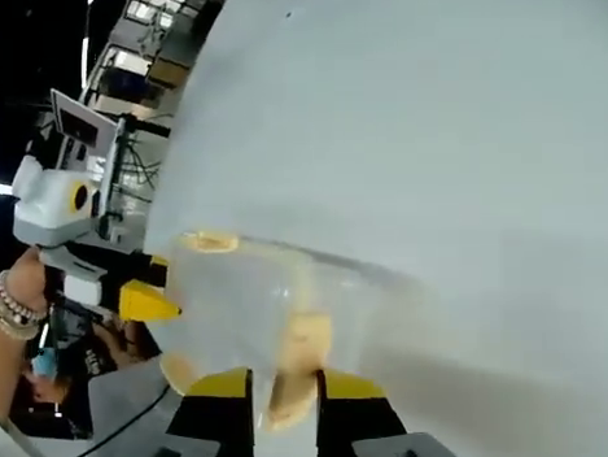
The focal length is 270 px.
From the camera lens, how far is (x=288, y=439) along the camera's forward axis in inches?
7.38

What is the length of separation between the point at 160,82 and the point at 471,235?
477.4cm

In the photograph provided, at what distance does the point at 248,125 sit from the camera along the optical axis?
0.337 m

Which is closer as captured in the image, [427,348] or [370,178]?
[427,348]

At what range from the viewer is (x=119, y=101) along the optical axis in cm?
353.1

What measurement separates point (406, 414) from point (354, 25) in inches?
13.40

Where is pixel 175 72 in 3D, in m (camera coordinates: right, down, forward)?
(-1.973, -2.560, 3.531)

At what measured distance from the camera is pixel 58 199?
17.0cm

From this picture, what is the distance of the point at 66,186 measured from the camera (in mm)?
177

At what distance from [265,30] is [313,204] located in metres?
0.373

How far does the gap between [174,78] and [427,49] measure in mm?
4608

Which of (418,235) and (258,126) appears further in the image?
(258,126)

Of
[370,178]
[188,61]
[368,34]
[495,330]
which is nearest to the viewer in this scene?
[495,330]

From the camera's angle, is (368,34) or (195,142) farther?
(195,142)

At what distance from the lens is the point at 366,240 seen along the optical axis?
181 millimetres

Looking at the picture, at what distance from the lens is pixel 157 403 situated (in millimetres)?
341

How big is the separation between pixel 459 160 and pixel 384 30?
15.4cm

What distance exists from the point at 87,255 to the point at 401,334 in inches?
11.04

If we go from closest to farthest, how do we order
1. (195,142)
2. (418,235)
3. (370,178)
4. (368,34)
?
(418,235), (370,178), (368,34), (195,142)

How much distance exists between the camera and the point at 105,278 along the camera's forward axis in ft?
0.574

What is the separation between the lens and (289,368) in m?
0.110

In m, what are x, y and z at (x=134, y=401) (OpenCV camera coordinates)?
(-0.284, 0.289, 0.328)

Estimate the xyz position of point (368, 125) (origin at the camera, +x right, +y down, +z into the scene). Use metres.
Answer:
(0.050, -0.079, 0.197)
